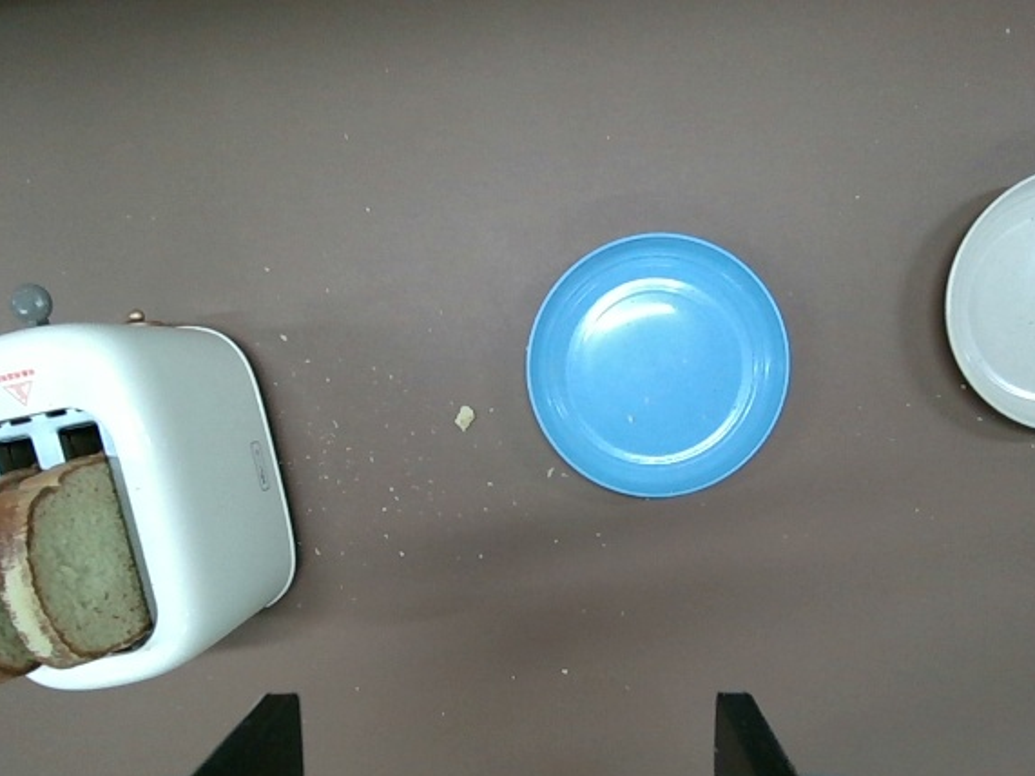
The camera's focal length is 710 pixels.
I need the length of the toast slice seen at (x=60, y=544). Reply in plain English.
The physical length of the toast slice seen at (x=60, y=544) comes to roughly 0.104 m.
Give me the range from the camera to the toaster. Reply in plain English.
In this image, the depth of the toaster is roughly 0.426 m.
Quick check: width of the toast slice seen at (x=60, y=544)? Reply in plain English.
To fit around the toast slice seen at (x=60, y=544), the fingers should spread 0.069 m.
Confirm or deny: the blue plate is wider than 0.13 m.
Yes.
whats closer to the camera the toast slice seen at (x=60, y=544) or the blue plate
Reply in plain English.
From the camera's viewpoint, the closer of the toast slice seen at (x=60, y=544) and the blue plate is the toast slice.
